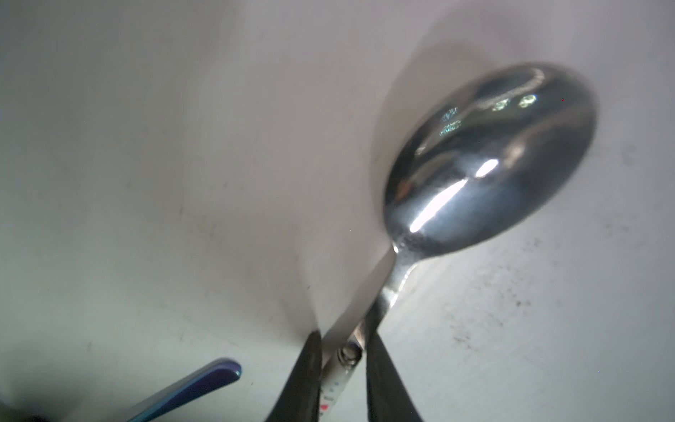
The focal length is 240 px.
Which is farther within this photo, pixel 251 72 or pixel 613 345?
pixel 613 345

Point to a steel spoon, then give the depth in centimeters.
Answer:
(491,162), 5.3 centimeters

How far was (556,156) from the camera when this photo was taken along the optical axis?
5.4cm

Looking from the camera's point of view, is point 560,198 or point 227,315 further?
point 227,315

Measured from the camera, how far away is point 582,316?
8.3 centimetres

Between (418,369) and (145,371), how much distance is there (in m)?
0.118

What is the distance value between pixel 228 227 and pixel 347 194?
3.6 centimetres

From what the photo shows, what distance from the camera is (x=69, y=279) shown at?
0.270 ft

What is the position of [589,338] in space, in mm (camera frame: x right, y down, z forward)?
(90, 42, 87)

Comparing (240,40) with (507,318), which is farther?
(507,318)

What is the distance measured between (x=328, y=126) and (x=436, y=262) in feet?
0.163

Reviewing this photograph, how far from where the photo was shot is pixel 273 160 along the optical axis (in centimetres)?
6.1

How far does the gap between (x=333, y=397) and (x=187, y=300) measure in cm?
7.3

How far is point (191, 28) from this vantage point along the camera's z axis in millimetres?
49

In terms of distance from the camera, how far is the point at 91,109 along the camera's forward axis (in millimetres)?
57

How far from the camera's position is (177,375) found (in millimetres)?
107

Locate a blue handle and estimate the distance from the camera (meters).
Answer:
(200, 382), 0.106 meters

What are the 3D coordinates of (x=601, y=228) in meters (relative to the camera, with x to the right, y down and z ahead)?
(0.073, 0.004, 0.067)

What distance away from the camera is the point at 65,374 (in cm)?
10.9
